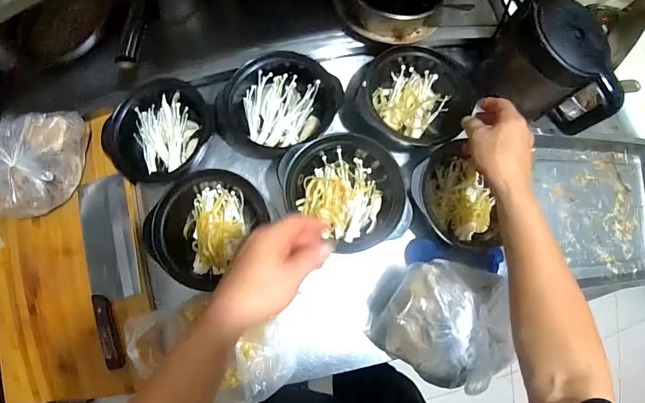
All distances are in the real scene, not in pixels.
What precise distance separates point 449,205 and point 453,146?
0.100 meters

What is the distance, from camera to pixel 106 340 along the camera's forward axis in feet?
1.856

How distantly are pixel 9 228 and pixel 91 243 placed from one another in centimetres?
20.3

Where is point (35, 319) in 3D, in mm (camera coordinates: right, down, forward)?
(-515, 188, 582)

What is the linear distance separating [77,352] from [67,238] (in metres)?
0.195

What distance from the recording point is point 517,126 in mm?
455

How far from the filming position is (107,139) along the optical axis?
59.5 centimetres

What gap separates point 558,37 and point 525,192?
0.244 metres

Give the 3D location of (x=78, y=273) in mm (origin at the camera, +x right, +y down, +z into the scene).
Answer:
(-409, 106, 595)

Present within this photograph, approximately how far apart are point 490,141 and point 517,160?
1.54 inches

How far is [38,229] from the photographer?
0.611 metres

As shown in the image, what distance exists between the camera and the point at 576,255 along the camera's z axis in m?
0.666

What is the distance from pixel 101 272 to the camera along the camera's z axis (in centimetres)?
60.2

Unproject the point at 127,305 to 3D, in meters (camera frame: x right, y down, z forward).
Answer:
(-0.311, 0.155, 0.587)

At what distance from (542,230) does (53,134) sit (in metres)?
0.688

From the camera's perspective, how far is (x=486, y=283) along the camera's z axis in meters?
0.515

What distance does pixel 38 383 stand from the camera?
22.18 inches

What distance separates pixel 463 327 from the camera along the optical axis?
0.489 metres
